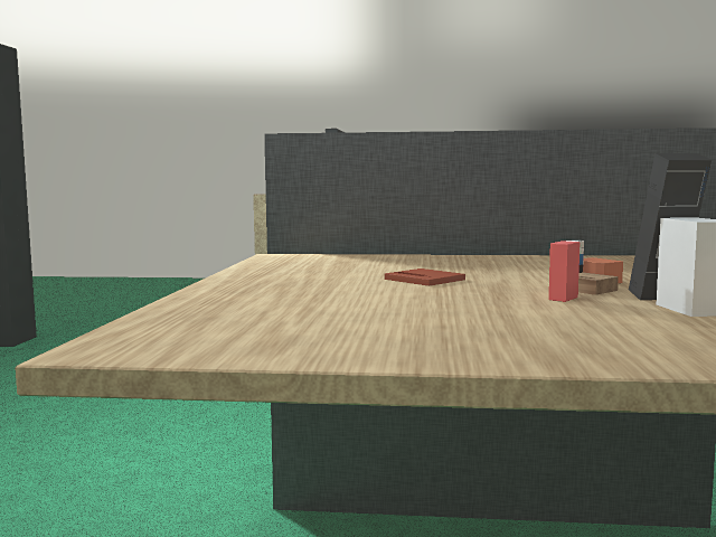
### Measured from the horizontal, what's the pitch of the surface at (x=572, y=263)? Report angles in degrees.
90 deg

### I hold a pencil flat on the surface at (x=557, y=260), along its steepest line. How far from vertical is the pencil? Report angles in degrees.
0 deg

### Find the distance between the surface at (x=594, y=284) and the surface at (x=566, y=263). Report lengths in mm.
90 mm

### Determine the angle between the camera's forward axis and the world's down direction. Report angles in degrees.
82 deg

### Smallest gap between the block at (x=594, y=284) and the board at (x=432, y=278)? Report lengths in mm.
166 mm

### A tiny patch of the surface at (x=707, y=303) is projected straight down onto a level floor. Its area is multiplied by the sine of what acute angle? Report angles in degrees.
0 deg

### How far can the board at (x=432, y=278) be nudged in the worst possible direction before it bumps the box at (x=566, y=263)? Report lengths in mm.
194 mm

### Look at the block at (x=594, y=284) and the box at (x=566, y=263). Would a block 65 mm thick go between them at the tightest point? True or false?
False

